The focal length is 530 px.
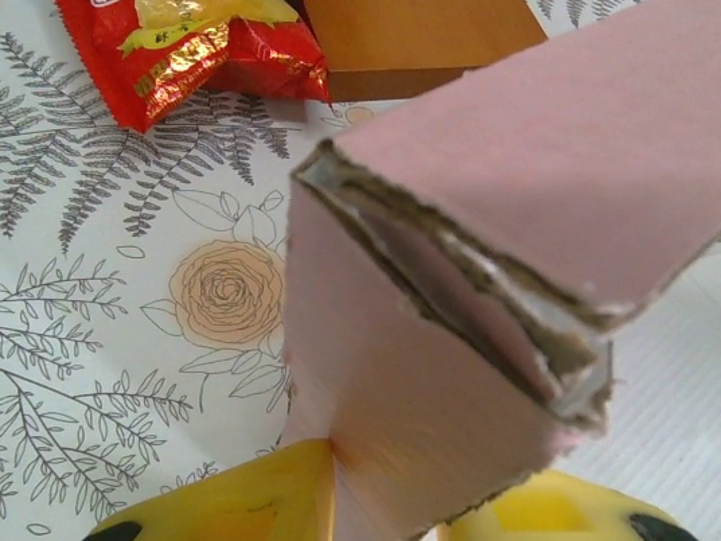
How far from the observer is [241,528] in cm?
7.3

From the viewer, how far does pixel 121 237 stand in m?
0.180

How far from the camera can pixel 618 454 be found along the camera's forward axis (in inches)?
7.21

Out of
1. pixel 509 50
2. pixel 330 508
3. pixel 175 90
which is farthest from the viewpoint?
pixel 509 50

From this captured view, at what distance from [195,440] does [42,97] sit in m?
0.142

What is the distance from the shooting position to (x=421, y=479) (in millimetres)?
69

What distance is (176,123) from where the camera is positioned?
0.206m

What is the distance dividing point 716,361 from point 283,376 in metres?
0.177

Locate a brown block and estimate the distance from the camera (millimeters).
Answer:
[404, 7], 243 millimeters

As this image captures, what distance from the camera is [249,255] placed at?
188 millimetres

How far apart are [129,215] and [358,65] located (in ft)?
0.359

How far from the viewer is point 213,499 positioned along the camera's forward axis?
72mm

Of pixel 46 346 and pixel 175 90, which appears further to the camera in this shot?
pixel 175 90

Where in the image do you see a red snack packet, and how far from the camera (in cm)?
(183,47), 18.0 cm

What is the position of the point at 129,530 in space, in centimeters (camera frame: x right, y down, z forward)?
(-2.8, 3.1, 6.3)

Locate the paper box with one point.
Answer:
(585, 123)

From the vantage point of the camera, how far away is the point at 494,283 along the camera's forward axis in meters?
0.045

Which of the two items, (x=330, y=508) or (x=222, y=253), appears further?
(x=222, y=253)

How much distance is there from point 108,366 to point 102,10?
0.133 meters

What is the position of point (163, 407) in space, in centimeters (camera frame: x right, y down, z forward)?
(-5.9, 4.1, 15.8)
